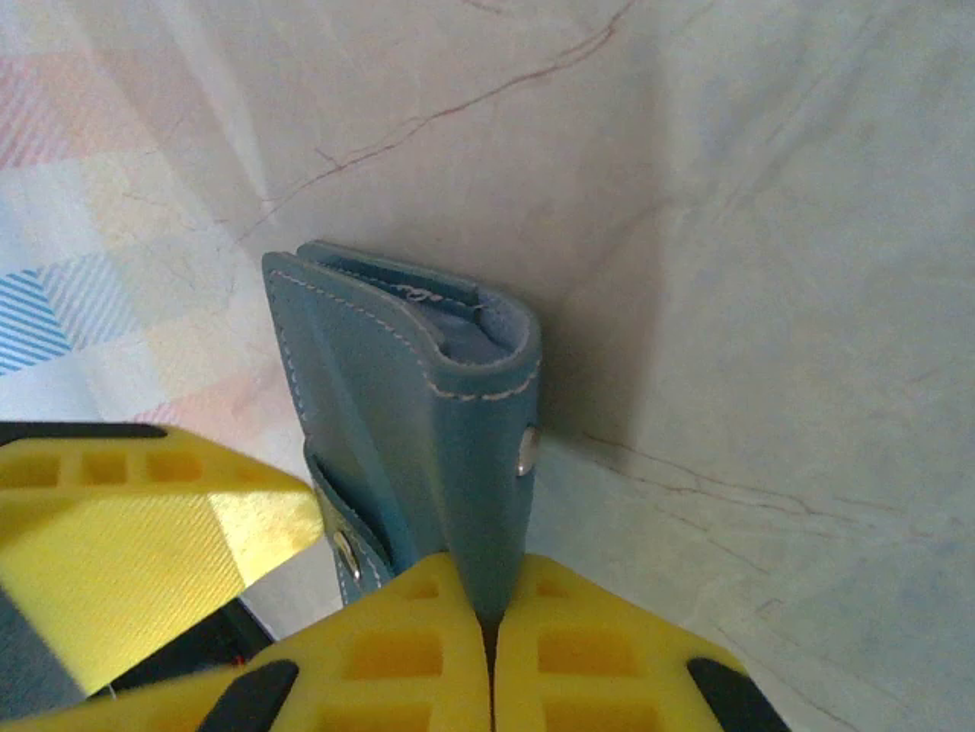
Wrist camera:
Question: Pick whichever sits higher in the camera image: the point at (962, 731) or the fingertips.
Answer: the fingertips

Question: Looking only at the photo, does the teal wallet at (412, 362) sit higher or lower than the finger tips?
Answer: higher

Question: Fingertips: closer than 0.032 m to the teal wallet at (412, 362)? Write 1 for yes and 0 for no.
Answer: 0

